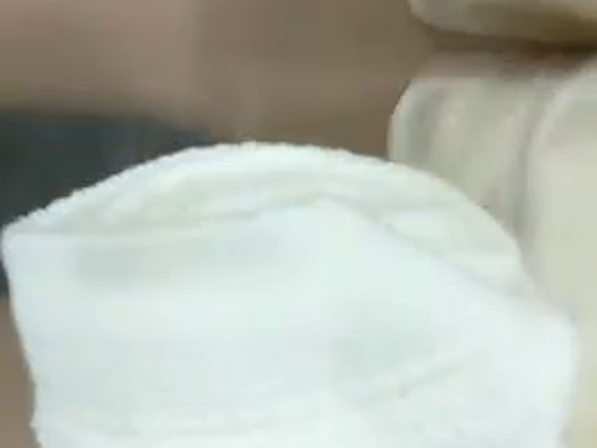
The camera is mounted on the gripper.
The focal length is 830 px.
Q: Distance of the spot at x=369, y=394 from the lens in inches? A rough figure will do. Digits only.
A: 3
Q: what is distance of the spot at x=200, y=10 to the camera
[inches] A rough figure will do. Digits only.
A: 14
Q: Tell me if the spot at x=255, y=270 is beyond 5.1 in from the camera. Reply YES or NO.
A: NO
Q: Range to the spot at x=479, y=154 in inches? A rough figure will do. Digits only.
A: 12
